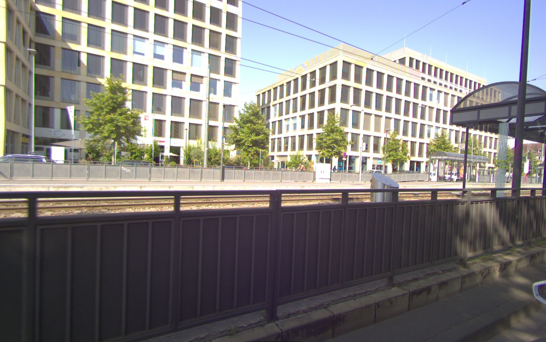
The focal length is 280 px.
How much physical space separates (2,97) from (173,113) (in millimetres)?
20292

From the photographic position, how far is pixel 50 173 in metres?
13.3

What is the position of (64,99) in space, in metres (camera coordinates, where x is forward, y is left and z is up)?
(36.52, 27.47, 9.25)

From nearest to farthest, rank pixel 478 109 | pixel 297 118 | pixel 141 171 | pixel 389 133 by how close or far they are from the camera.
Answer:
pixel 478 109, pixel 141 171, pixel 389 133, pixel 297 118

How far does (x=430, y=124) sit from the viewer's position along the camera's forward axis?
197 feet

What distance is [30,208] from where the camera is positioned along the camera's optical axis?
7.79 metres

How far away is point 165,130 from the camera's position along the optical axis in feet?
140

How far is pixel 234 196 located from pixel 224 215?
7.18 m

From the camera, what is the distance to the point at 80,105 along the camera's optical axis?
122 ft

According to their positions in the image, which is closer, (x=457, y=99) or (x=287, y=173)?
(x=457, y=99)

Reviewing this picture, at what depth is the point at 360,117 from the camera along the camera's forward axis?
48947 mm

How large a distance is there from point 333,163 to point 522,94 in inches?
1620

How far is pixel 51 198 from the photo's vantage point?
30.3 feet

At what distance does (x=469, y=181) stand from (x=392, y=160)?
822 inches

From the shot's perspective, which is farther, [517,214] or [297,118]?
[297,118]

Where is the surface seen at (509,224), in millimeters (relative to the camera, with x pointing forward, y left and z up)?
(4295, -3590, -755)

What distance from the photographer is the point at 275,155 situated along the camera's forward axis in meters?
62.9

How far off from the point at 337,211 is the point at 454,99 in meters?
3.63

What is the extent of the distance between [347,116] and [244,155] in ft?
65.3

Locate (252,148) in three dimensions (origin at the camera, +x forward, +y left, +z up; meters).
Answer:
(29.62, 2.39, 2.55)

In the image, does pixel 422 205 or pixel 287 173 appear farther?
pixel 287 173

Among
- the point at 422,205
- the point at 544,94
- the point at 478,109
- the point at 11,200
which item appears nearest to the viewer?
the point at 544,94

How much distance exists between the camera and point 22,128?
3123 cm
